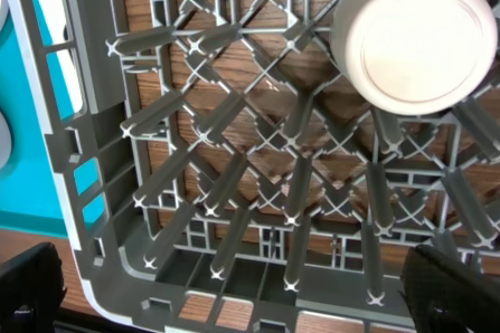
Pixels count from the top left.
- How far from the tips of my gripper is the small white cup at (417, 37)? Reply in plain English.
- From the fingertips, the distance to the small white cup at (417, 37) comes to 0.11 m.
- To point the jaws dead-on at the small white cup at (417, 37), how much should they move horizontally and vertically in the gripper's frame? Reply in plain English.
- Aligning the claw with the small white cup at (417, 37) in the end effector's frame takes 0.07 m right and 0.05 m up.
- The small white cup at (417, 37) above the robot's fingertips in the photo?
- Yes.
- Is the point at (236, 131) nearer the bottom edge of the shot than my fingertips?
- No.
